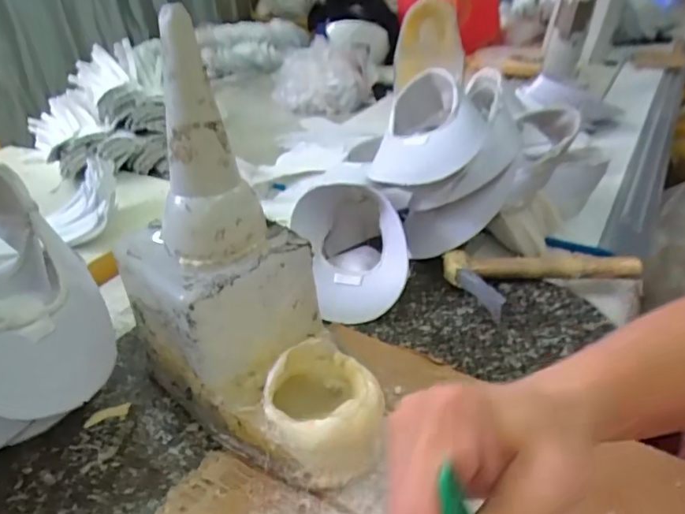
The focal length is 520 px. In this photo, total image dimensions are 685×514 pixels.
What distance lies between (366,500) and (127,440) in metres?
0.18

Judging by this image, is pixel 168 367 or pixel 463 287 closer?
pixel 168 367

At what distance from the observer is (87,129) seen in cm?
87.9

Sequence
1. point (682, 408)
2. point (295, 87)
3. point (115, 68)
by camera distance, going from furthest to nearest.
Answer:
point (295, 87), point (115, 68), point (682, 408)

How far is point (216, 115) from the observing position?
0.32m

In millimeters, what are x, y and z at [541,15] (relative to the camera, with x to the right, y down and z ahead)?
(616, -747, 1629)

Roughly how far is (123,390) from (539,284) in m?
0.39

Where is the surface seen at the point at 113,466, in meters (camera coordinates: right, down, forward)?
(-0.158, 0.144, 0.354)

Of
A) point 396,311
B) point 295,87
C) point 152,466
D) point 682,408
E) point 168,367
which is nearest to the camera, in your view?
point 682,408

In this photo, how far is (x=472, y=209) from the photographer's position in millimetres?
519

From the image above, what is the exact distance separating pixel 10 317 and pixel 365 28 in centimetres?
114.0

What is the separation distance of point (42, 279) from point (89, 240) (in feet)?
0.79

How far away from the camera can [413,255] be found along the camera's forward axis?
1.898ft

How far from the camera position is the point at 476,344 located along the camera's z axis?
17.40 inches

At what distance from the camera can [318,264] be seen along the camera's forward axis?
52.6 cm

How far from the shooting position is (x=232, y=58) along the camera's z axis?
195.0 centimetres

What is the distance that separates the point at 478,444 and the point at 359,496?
0.17 meters

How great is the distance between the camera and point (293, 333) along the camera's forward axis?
37.1cm

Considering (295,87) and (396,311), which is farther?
(295,87)

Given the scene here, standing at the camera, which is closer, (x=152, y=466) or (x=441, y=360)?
(x=152, y=466)

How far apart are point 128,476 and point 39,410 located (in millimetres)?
74

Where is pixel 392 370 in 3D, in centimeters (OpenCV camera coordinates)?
(3.8, 8.7, 40.4)

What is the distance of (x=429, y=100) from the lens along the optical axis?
1.921 ft
